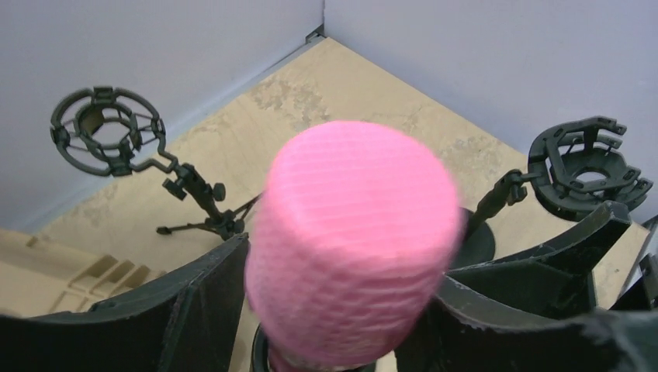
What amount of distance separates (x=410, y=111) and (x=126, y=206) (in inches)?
20.82

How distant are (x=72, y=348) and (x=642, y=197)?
407 mm

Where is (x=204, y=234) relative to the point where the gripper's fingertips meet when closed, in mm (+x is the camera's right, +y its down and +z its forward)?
(-192, 46, 364)

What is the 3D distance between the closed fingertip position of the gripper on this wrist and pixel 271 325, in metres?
0.054

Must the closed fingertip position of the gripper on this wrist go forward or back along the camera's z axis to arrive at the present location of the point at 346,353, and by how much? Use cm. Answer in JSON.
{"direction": "back", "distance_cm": 5.3}

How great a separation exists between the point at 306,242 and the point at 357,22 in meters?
0.736

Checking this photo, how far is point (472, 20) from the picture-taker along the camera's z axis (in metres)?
0.541

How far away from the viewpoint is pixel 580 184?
0.307m

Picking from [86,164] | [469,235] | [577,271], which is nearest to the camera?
[577,271]

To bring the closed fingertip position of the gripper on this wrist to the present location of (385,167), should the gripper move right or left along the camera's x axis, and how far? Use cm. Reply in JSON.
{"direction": "right", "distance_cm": 2.2}

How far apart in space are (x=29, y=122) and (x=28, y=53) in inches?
3.80

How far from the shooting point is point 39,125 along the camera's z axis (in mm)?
456

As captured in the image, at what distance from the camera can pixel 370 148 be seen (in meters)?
0.094

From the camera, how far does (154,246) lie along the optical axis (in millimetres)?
501

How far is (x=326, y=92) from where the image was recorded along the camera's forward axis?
2.189 feet

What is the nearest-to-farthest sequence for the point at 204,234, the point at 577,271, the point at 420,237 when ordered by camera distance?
1. the point at 420,237
2. the point at 577,271
3. the point at 204,234

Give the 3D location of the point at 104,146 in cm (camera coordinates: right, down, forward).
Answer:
(-21.8, -4.0, 31.3)

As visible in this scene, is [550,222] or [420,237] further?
[550,222]

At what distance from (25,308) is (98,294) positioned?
0.052 metres

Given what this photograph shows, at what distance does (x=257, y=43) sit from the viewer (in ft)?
2.174

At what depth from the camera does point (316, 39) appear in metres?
0.778

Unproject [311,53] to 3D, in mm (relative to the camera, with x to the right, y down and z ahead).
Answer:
(-50, -296, 728)

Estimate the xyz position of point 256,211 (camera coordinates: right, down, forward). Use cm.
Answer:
(-12.4, 3.7, 53.1)

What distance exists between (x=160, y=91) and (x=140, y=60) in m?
0.065

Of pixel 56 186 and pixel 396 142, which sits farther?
pixel 56 186

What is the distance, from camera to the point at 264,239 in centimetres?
8.9
